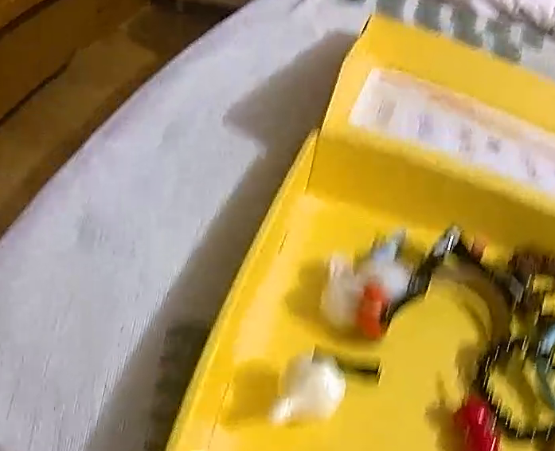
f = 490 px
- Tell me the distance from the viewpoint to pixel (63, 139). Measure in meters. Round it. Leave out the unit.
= 1.07
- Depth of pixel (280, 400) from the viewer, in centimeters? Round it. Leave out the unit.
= 23
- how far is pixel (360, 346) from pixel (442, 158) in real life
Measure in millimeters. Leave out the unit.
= 165
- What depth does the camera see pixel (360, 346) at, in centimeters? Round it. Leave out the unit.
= 28
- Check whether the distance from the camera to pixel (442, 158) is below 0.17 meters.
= no
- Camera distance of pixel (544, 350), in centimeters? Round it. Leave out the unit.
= 26
